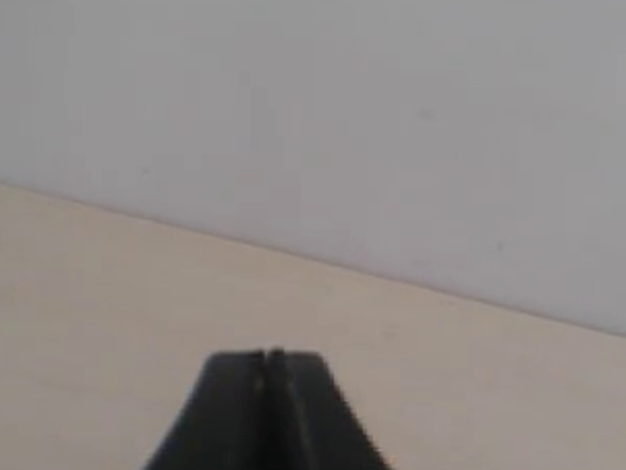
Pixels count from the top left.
point [262, 191] range from camera = 68.3 cm
d(point [467, 328], point [430, 160]) = 11.4 cm
Euclidean distance point [262, 191] to point [239, 255] = 4.6 cm
